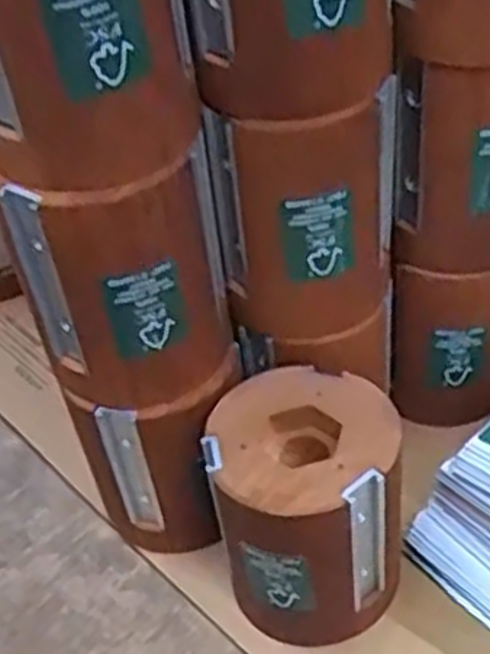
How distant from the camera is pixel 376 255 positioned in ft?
1.317

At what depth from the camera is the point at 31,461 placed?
0.514 metres

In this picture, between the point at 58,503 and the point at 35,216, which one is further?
the point at 58,503

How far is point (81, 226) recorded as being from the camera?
33.1 cm

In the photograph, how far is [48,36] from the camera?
0.977 ft

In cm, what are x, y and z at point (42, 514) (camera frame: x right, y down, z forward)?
(-10.6, 9.8, 49.3)

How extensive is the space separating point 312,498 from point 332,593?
58mm

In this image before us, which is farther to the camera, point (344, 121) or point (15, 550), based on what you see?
point (15, 550)

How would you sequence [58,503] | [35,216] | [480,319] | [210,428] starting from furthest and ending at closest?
[58,503], [480,319], [210,428], [35,216]

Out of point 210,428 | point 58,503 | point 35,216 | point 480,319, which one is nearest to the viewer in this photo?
point 35,216

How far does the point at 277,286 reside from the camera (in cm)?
38.9

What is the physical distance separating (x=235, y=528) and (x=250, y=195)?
0.423 feet

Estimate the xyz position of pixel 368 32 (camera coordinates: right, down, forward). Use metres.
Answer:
(0.044, -0.102, 0.348)

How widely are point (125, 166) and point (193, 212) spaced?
39 mm

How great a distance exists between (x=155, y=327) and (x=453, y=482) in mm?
153

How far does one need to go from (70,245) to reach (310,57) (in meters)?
0.105

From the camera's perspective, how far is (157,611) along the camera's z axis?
0.438m

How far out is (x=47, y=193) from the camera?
1.075 feet

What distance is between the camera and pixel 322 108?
0.348 meters

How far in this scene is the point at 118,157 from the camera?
0.321 meters

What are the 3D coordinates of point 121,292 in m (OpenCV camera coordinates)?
(-0.044, -0.012, 0.349)

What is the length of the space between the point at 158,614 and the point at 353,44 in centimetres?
26.3
